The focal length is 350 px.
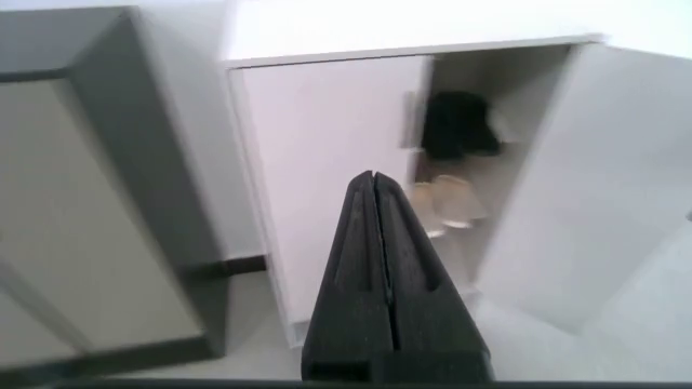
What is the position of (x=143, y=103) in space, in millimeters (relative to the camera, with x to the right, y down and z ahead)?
(-353, -170, 638)

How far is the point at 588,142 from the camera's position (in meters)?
0.583

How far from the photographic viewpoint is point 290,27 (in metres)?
0.519

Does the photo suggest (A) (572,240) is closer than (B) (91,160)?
No

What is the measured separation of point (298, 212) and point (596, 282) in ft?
2.087

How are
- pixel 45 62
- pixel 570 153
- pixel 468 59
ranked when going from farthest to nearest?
pixel 468 59, pixel 570 153, pixel 45 62

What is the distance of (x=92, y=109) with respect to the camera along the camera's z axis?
18.69 inches

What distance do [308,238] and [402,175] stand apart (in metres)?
0.215

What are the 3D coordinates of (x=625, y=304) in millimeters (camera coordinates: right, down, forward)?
(870, 324, 1101)

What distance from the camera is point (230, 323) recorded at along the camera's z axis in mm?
1067

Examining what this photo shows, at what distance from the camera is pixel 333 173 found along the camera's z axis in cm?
58.5

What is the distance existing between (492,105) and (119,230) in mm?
766

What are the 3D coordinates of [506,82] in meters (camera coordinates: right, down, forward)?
(0.328, -0.233, 0.718)

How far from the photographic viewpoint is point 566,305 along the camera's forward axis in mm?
824

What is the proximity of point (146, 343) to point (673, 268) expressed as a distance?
5.307 feet

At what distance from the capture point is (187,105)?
2.561 feet

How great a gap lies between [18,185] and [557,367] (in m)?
1.246

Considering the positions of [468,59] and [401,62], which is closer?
[401,62]

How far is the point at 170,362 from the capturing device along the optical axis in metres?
0.960

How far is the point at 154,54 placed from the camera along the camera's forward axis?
70.1cm

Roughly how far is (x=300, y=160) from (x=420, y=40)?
240mm

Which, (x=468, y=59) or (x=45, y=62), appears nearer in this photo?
(x=45, y=62)

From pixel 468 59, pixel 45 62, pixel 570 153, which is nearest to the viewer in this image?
pixel 45 62
